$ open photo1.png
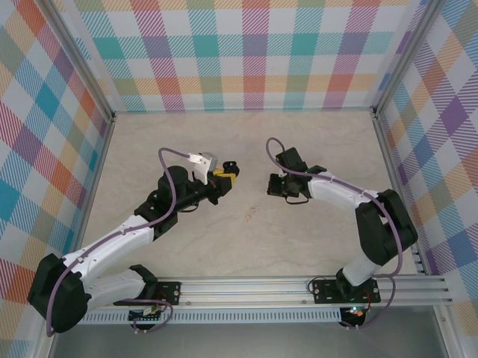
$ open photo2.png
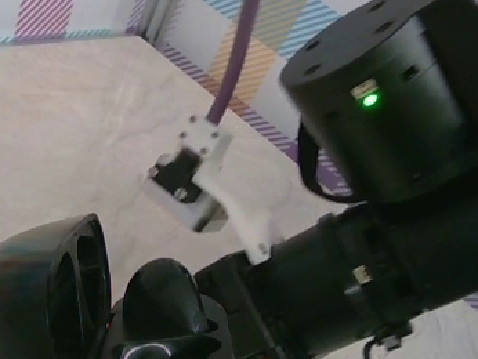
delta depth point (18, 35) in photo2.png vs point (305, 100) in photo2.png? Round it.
47 cm.
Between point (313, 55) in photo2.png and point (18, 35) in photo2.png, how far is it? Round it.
57 cm.
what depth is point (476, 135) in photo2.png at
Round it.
21 cm.
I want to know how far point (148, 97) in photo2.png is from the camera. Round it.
69 cm.
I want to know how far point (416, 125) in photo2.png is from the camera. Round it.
20 cm.
